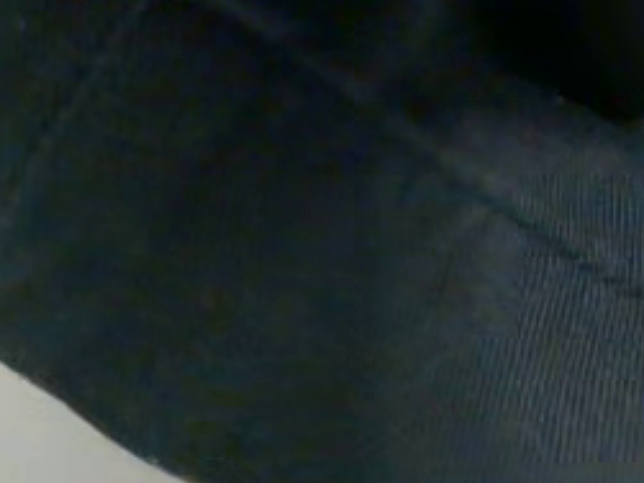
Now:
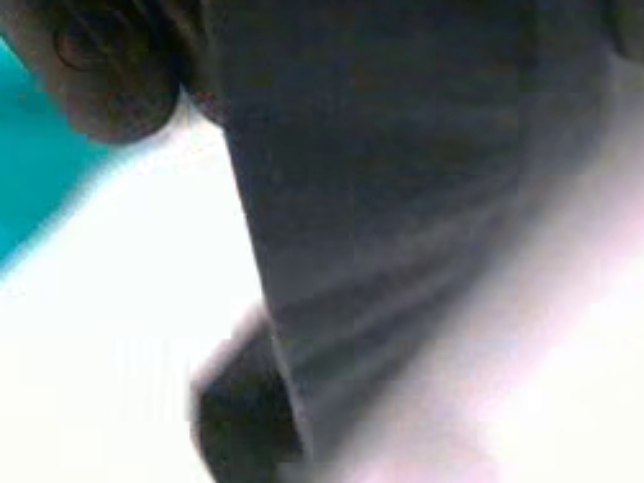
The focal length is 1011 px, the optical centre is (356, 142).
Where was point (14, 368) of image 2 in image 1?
out of view
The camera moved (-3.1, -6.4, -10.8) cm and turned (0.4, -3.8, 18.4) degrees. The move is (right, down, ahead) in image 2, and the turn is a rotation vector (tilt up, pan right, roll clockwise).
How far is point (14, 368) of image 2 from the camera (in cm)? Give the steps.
In image 1: out of view, so can't triangulate
Depth by eye ≈ 33.7 cm
